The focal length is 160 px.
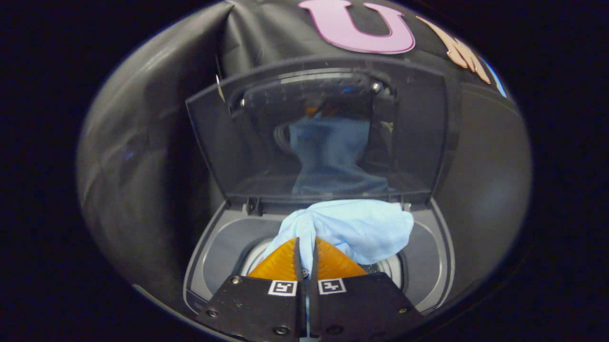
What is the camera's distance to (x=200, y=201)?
282 mm

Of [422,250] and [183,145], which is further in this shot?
[183,145]

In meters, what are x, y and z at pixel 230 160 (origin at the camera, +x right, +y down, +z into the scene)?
(-0.137, -0.033, 0.249)

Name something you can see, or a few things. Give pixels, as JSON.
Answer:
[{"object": "washer", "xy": [435, 266]}, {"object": "cloth", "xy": [354, 228]}, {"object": "lid", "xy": [418, 142]}]

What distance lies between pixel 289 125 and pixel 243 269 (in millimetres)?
280

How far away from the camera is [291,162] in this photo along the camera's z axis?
0.226 metres

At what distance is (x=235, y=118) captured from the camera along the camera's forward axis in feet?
0.624

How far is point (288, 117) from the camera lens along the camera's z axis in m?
0.180

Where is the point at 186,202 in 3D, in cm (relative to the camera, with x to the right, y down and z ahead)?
(-25.0, 5.8, 24.4)

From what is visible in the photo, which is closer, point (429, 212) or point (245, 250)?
point (429, 212)

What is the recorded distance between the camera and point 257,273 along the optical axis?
0.247 feet

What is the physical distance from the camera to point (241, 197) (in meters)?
0.296

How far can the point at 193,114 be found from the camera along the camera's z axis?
19.5 cm

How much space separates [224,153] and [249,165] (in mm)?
54

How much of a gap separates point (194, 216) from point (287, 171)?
0.789 ft

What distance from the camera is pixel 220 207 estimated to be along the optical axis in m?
0.286

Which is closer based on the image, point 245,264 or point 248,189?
point 245,264

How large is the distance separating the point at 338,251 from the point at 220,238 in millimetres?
203
